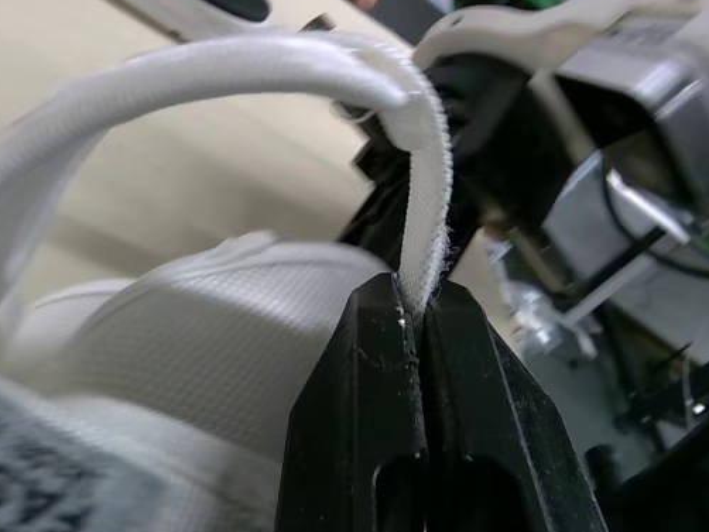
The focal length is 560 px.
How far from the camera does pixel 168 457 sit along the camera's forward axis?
0.251 ft

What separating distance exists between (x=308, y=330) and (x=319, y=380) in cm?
2.4

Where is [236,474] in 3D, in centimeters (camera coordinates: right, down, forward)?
(-1.7, 3.0, 7.9)

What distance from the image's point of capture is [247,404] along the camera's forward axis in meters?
0.085

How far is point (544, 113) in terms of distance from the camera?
15.3 cm

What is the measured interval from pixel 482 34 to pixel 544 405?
126 millimetres

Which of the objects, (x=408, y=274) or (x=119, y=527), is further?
(x=408, y=274)

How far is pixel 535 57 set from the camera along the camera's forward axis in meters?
0.150

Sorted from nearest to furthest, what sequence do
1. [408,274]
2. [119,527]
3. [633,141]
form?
[119,527]
[408,274]
[633,141]

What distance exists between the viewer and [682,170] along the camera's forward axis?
0.113 meters

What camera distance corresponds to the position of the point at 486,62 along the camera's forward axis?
0.159 m

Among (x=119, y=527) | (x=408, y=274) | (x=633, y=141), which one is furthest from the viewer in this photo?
(x=633, y=141)

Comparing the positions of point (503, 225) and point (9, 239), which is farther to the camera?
point (503, 225)

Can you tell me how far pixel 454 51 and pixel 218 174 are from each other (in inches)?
4.57

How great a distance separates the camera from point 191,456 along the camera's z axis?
0.257 feet

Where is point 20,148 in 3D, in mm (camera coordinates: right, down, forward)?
(-42, -15, 69)

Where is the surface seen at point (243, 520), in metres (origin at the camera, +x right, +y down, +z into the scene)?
(-0.015, 0.034, 0.074)

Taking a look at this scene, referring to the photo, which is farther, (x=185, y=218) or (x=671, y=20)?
(x=185, y=218)

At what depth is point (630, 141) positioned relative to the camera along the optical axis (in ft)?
0.412

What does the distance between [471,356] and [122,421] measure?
0.161ft

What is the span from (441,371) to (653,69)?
0.081m

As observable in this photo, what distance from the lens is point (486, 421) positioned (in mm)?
61

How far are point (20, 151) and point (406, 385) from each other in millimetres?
56
